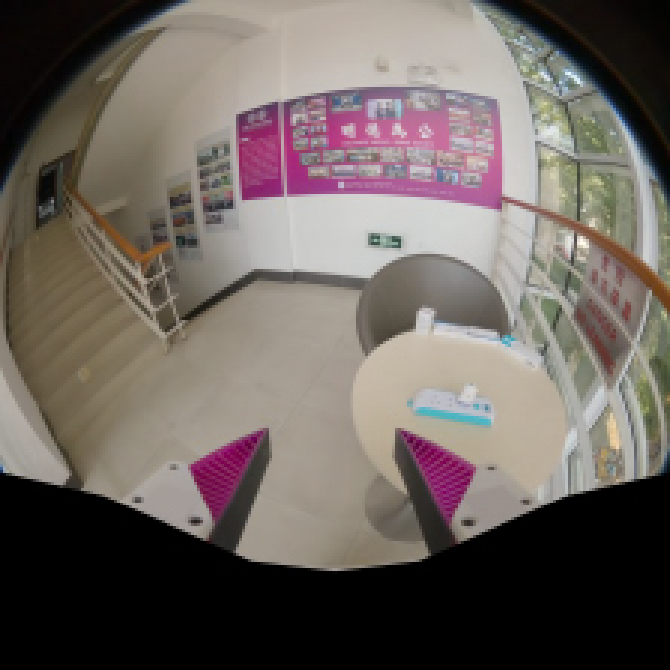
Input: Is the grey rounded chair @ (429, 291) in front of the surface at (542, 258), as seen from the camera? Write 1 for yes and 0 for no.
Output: 1
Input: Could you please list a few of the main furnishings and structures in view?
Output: Table, chair, staircase, handrails, windows
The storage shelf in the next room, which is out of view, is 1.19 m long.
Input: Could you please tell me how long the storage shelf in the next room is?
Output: 1.19 m
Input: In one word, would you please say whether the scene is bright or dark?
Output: Bright
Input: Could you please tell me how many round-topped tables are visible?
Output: One table
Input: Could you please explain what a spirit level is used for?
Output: A spirit level is used to check whether a surface is perfectly horizontal or vertical.
